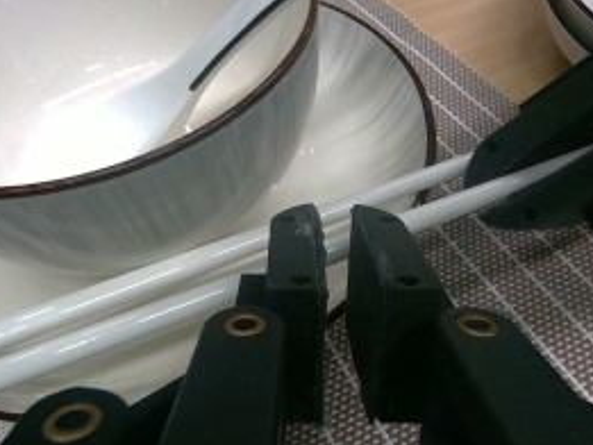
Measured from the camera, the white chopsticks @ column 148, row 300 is 4 inches away.
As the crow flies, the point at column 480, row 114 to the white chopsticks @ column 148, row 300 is 6 inches.
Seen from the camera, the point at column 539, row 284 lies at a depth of 6 inches.
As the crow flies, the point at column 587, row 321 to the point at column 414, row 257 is 4 inches.
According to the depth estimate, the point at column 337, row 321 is 5 inches from the camera.
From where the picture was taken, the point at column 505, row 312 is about 6 inches away.
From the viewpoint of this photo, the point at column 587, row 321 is 5 inches away.
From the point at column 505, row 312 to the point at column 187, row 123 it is 4 inches.
